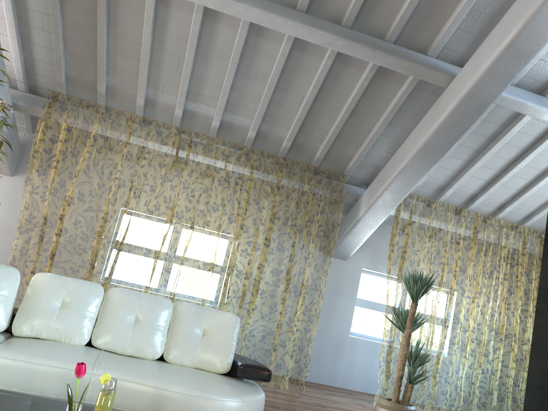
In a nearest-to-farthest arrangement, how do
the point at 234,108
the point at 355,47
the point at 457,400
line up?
the point at 355,47 < the point at 234,108 < the point at 457,400

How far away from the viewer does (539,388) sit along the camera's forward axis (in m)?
4.48

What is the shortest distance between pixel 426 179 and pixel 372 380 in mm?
2778

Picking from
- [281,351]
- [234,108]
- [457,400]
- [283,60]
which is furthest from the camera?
[457,400]

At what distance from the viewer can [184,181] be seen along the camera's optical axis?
11395mm

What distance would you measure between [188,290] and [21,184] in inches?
218

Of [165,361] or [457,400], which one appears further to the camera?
[457,400]

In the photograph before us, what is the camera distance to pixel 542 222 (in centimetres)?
631

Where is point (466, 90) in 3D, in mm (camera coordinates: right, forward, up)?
(1642, 4039, 981)

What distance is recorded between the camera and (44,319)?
9.90 feet

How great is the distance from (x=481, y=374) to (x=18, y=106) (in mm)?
11679

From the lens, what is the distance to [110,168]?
11381 millimetres

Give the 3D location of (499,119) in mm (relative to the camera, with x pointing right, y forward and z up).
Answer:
(2366, 4978, 907)

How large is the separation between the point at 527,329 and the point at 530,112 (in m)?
9.30

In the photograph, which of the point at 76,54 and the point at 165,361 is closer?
the point at 165,361

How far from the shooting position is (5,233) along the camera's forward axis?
18.4 feet

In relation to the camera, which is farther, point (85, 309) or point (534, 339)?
point (534, 339)

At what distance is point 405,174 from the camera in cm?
496

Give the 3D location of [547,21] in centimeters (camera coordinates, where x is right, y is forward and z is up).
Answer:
(199, 346, 134)

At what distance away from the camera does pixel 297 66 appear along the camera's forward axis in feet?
15.4

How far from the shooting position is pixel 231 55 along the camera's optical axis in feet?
15.3

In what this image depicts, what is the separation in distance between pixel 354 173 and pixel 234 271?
5.44 meters

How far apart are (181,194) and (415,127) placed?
7461 millimetres
